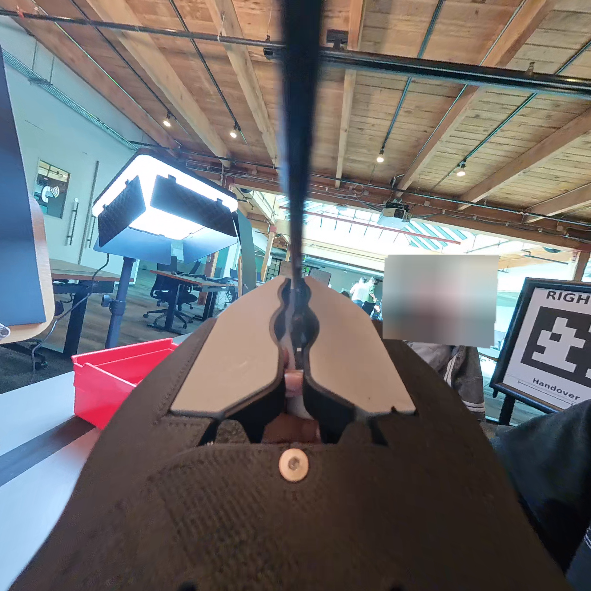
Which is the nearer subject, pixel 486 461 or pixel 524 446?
pixel 486 461

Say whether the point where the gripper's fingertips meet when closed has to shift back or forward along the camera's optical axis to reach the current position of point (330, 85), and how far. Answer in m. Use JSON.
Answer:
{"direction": "forward", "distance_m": 2.841}

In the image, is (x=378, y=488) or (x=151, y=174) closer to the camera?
(x=378, y=488)

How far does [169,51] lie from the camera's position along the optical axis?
3.049 m

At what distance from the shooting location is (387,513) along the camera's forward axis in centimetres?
4.4

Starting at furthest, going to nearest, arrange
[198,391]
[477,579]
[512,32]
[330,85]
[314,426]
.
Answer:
[330,85] > [512,32] > [314,426] > [198,391] > [477,579]

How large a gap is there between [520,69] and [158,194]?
3525 millimetres

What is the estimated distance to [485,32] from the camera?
2.086 meters

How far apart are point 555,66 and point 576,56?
0.153m

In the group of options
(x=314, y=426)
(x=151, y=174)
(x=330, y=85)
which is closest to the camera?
(x=314, y=426)

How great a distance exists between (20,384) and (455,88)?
4568 millimetres

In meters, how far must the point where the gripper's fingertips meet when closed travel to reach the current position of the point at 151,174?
0.433

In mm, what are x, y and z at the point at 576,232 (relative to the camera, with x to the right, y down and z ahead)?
(5027, -1133, 4443)

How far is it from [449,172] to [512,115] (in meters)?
1.363

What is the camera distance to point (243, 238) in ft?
3.973

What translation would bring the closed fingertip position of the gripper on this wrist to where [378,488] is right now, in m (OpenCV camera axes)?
(0.016, 0.045, -0.097)

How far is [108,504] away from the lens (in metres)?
0.047

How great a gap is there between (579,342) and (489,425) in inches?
58.62

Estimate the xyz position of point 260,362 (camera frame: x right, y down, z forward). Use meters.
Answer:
(-0.011, 0.021, 0.077)

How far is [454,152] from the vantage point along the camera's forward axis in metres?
3.641

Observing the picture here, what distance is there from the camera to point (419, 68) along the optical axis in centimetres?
209.1

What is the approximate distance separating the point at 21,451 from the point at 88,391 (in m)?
0.094

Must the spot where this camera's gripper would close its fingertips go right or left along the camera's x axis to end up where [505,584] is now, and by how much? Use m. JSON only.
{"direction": "right", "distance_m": 0.031}

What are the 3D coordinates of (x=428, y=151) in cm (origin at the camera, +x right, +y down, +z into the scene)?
(185.0, -200.0, 345.4)

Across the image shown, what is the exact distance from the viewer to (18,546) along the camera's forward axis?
0.779 ft

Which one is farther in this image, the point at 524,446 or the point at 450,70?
the point at 450,70

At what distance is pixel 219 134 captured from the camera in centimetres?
466.2
